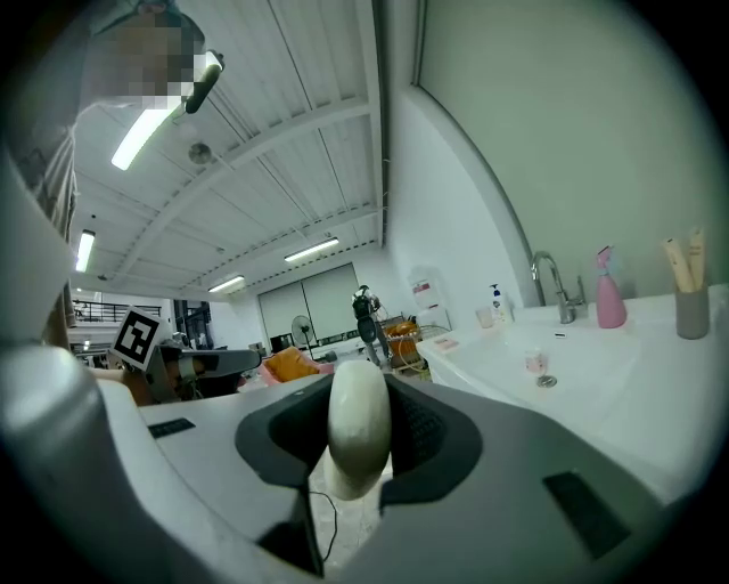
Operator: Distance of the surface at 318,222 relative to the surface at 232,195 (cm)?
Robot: 166.3 centimetres.
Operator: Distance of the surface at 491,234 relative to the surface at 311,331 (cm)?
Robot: 499.0 centimetres.
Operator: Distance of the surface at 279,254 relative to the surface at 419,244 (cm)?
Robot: 361.3 centimetres.
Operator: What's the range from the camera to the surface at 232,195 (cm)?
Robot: 185.0 centimetres.
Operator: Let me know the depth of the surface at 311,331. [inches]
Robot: 194.2 inches.
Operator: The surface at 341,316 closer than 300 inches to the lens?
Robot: Yes.
